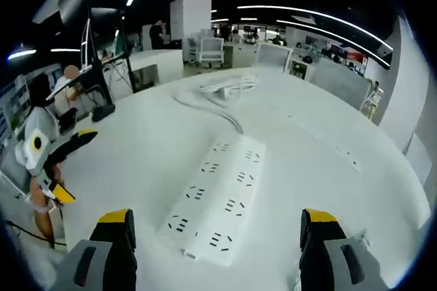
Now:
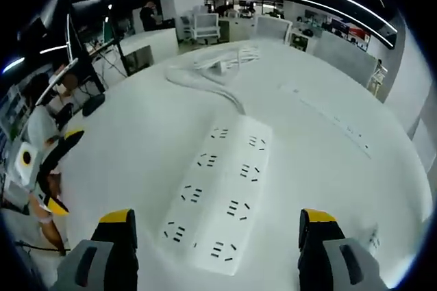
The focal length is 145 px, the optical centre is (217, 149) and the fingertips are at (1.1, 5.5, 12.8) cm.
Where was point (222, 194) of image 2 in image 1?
[221, 194]
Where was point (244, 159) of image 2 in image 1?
[241, 168]
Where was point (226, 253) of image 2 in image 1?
[222, 243]
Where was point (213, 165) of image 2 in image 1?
[214, 171]
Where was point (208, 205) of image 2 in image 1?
[209, 202]
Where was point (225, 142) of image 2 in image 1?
[225, 154]
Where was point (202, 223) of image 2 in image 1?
[203, 216]
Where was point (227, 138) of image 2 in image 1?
[227, 151]
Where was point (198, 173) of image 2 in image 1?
[201, 177]
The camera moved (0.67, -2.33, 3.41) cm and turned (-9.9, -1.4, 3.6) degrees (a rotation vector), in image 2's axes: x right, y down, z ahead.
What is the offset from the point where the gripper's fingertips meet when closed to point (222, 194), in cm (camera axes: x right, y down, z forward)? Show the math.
Match in image 1: (221, 194)
Lens distortion: small
With the camera's turn undone = (221, 194) rotated by (9.9, 1.4, -3.6) degrees = (226, 167)
Disparity in y = 167 − 194 = -27 px
Pixels from centre = 167 − 149 = 18 px
Depth = (focal length × move down − pixels from centre × move ahead) / disparity = (145 × (-2.33) − 18 × 3.41) / (-27) = (-337.85 − 61.38) / (-27) = -399.23 / (-27) = 14.8 cm
Right of the camera ≈ 0.5 cm
Down from the camera ≈ 4.8 cm
From the fingertips = (right, down, depth) − fingertips = (0.5, 4.8, 14.8) − (1.1, 5.5, 12.8) = (-0.6, -0.7, 2.0) cm
Would the fingertips close on that exact spot? no
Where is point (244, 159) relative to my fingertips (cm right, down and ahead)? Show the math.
Match in image 1: (241, 168)
Lens distortion: small
With the camera's turn undone = (241, 168) rotated by (9.9, 1.4, -3.6) degrees = (245, 141)
Disparity in y = 141 − 159 = -18 px
Pixels from centre = 141 − 149 = -8 px
Depth = (focal length × move down − pixels from centre × move ahead) / disparity = (145 × (-2.33) − (-8) × 3.41) / (-18) = (-337.85 − (-27.28)) / (-18) = -310.57 / (-18) = 17.3 cm
Right of the camera = (x − centre x) × depth / focal length = (244 − 217) × 17.3 / 145 = 3.2 cm
Down from the camera = (y − centre y) × depth / focal length = (159 − 149) × 17.3 / 145 = 1.2 cm
From the fingertips = (right, down, depth) − fingertips = (3.2, 1.2, 17.3) − (1.1, 5.5, 12.8) = (2.1, -4.3, 4.5) cm
Would the fingertips close on that exact spot? no
